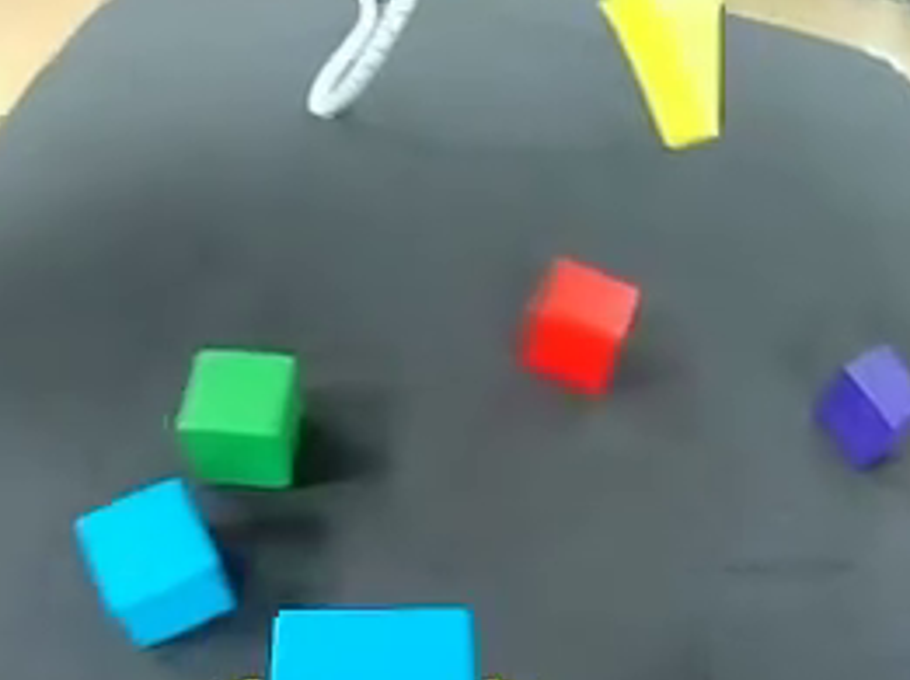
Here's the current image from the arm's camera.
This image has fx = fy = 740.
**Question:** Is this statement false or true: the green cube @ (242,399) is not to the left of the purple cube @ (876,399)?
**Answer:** false

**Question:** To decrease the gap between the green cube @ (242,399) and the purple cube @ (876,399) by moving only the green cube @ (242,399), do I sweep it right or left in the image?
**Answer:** right

